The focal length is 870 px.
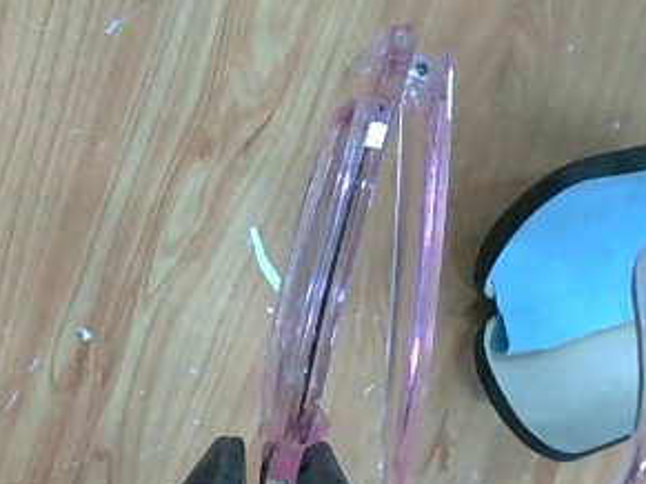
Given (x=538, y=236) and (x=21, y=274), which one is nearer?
(x=21, y=274)

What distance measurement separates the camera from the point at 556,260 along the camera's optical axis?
1.038 ft

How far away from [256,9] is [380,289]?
0.097m

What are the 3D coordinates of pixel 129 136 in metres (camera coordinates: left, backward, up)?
(0.052, -0.238, 0.028)

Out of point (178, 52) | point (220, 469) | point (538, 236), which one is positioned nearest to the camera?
point (220, 469)

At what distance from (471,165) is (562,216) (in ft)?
0.122

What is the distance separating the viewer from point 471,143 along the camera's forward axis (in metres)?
0.307

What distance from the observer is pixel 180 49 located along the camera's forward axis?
24.4 cm

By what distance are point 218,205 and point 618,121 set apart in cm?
17.7

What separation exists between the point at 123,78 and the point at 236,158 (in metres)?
0.040

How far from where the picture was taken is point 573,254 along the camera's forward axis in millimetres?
321

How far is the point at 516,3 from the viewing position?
0.310m

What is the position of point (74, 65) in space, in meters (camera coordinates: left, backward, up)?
(0.064, -0.228, 0.045)

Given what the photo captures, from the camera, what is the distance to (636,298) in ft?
1.133

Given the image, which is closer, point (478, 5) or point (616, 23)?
point (478, 5)

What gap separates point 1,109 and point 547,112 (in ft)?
0.638

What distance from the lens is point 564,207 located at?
29.7 centimetres

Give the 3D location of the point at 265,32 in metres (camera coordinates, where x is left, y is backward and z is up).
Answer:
(0.017, -0.258, 0.060)

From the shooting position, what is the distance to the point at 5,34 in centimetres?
21.8

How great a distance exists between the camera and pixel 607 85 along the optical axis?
34.1 cm

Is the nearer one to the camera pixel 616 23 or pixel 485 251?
pixel 485 251

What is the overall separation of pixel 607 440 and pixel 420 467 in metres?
0.067

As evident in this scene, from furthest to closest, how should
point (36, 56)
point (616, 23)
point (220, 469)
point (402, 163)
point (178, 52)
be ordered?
point (616, 23)
point (402, 163)
point (178, 52)
point (36, 56)
point (220, 469)
